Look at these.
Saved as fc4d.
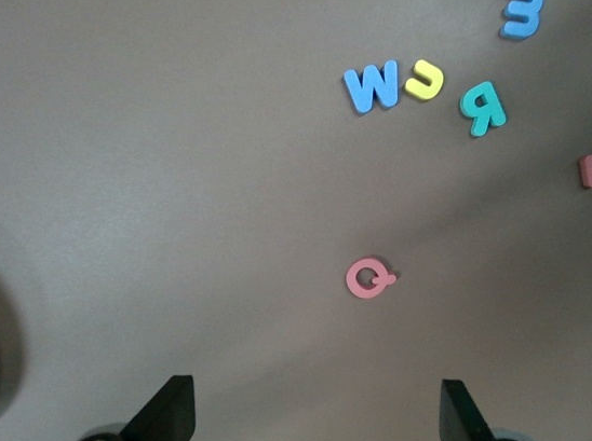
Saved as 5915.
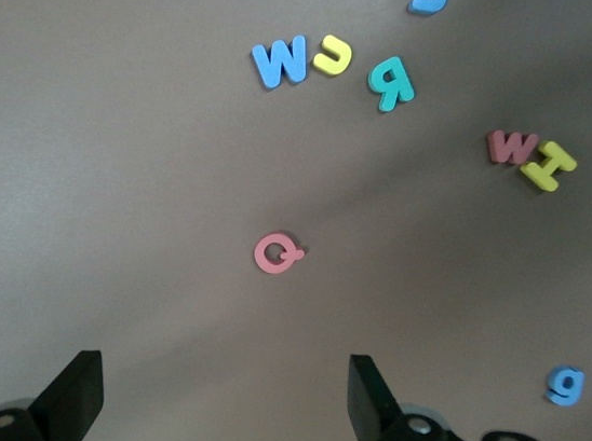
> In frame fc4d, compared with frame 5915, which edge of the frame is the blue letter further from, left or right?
Left
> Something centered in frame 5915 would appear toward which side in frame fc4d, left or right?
Right
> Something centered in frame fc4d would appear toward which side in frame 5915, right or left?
Left
